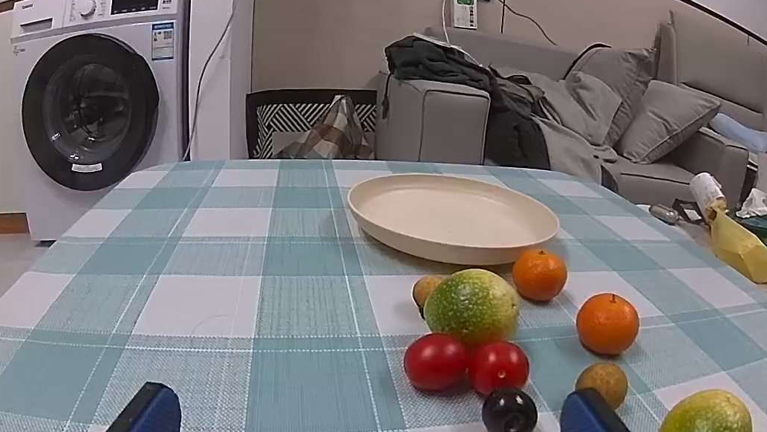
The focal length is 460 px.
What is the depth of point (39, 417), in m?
0.210
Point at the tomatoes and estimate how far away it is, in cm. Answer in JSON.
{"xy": [435, 361], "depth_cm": 26.1}
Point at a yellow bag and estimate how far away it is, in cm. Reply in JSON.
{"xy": [745, 256], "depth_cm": 69.0}
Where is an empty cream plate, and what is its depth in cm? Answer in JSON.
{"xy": [452, 226], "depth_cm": 51.9}
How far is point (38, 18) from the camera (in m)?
1.195
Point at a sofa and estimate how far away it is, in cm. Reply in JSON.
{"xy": [658, 182], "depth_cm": 153.9}
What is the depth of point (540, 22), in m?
2.039
